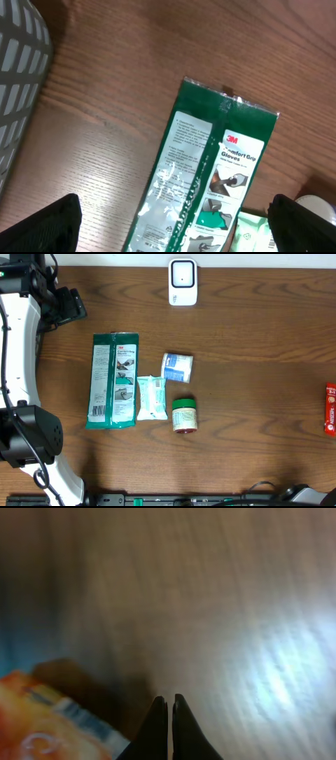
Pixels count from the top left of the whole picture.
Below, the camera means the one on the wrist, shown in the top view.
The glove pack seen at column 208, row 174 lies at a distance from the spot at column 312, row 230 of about 0.237 meters.
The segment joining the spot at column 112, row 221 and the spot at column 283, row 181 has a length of 0.252 meters.
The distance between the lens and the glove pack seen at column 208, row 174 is 0.300 meters.
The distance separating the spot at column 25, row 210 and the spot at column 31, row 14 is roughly 0.243 meters.
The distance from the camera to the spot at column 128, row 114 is 0.294 meters.
